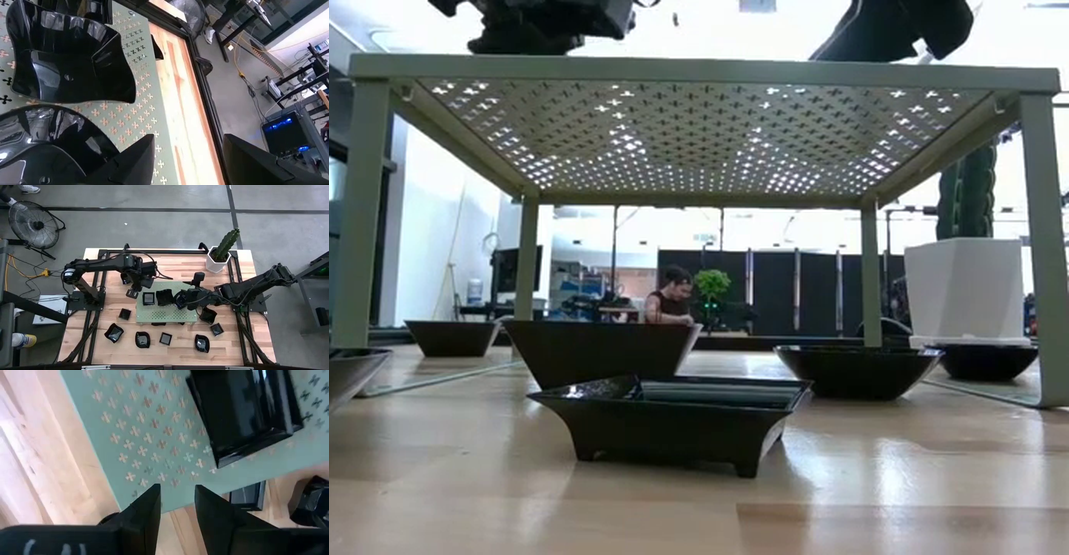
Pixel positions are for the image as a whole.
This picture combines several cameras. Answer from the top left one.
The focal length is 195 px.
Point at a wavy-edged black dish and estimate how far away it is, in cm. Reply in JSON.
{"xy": [68, 60], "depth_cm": 17.7}
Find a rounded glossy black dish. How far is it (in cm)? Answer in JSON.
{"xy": [35, 149], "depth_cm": 12.6}
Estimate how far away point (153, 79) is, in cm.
24.7
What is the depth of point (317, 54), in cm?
309.1
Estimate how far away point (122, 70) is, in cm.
18.1
